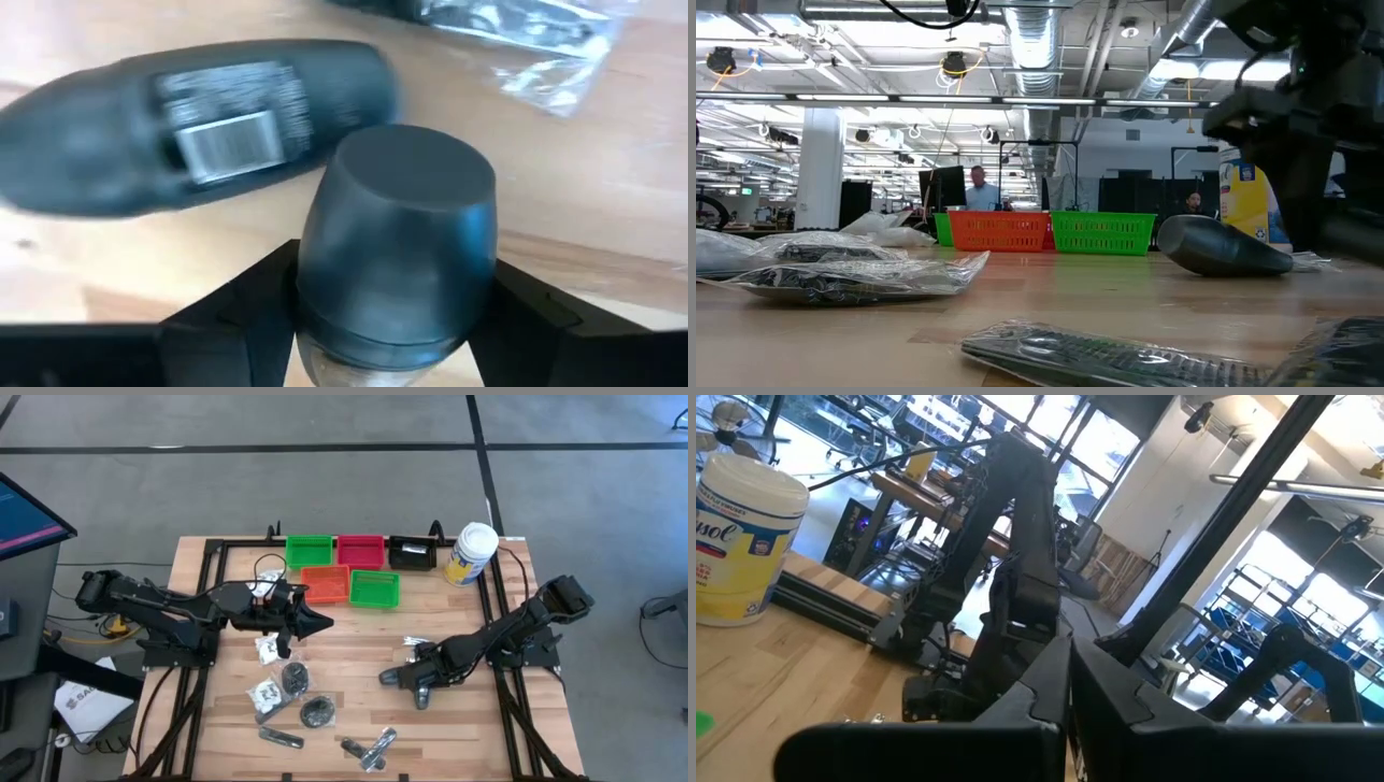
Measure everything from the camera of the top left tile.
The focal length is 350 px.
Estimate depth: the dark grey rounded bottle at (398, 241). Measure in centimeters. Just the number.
7

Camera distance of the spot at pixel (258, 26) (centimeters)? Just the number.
11

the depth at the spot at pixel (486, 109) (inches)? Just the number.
4

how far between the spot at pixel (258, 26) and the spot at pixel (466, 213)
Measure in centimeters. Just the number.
8

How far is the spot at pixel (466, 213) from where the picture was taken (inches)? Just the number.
3

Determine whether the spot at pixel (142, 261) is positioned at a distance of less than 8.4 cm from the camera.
No

